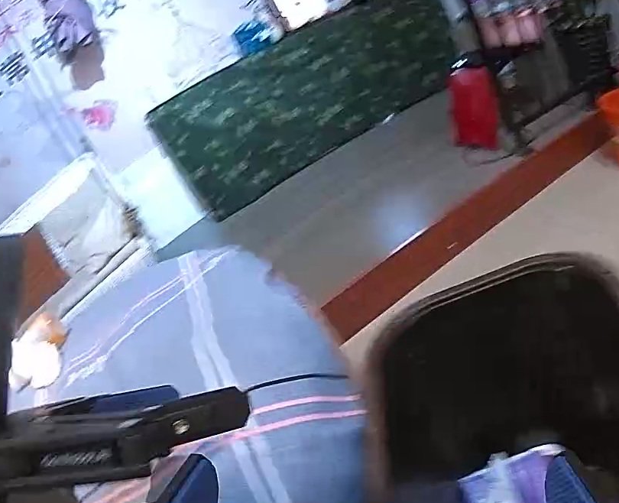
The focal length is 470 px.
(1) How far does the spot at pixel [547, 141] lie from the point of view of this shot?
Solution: 1570mm
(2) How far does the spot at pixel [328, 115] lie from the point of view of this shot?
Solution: 2639mm
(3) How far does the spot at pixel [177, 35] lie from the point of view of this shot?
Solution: 2645mm
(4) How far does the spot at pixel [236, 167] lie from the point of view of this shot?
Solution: 2549mm
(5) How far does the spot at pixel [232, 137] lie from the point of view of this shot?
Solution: 2504mm
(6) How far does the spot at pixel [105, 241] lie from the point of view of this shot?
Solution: 1724mm
